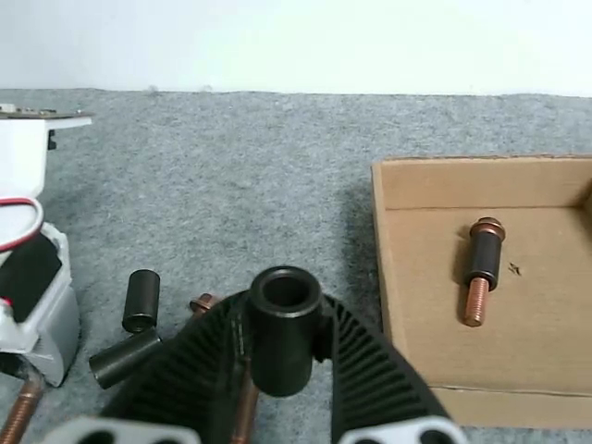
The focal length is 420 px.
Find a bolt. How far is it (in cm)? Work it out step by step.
Location: (487, 233)
Endpoints: (469, 271), (498, 273)
Span in pixels = sqrt((498 - 469)^2 + (273 - 271)^2) = 29 px
Real span ≈ 1.6 cm
Depth = focal length * real span / span in pixels = 420 * 1.6 / 29 = 23.2 cm
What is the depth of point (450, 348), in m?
0.215
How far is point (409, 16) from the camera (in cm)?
38.3
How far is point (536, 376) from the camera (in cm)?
20.2
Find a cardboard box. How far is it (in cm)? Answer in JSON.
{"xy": [516, 370], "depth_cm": 20.4}
